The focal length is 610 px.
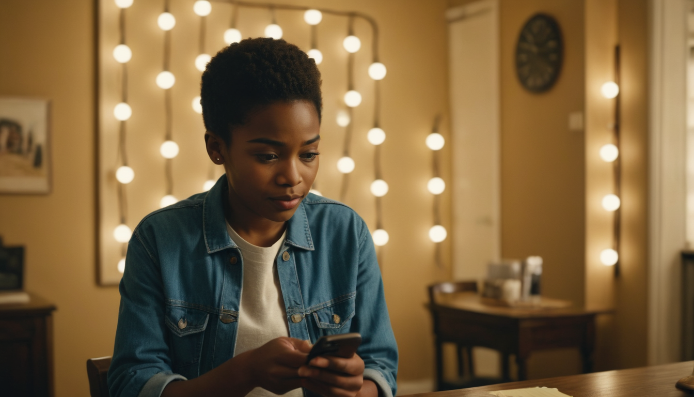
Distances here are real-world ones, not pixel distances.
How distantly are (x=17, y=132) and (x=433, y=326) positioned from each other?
214cm

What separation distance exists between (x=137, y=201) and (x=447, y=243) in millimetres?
1811

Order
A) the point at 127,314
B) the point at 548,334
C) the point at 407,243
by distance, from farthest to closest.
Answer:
the point at 407,243 → the point at 548,334 → the point at 127,314

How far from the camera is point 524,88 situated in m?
3.27

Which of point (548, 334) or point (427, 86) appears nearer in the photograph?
point (548, 334)

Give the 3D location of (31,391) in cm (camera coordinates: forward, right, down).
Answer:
(236, -122, 74)

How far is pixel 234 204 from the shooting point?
1.13 m

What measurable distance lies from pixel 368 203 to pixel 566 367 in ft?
4.36

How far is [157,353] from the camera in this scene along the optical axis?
998mm

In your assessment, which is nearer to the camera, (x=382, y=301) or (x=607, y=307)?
(x=382, y=301)

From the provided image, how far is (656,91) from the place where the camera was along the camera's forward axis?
2732 millimetres

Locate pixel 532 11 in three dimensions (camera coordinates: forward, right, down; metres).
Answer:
(3.21, 0.97, -0.98)

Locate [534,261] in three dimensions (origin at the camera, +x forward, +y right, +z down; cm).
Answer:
(271, 83, 28)

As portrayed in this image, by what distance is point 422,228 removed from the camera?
11.9 feet

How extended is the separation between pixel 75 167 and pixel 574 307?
2.40 metres

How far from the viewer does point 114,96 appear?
2951 mm

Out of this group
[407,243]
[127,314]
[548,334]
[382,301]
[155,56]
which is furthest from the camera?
[407,243]

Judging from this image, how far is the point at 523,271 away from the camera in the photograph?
2709mm

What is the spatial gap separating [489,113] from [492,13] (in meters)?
0.56

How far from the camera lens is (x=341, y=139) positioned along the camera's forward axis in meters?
3.40

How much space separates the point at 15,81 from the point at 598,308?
284cm

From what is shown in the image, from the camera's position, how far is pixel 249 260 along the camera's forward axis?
111 centimetres

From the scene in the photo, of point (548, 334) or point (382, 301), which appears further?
point (548, 334)
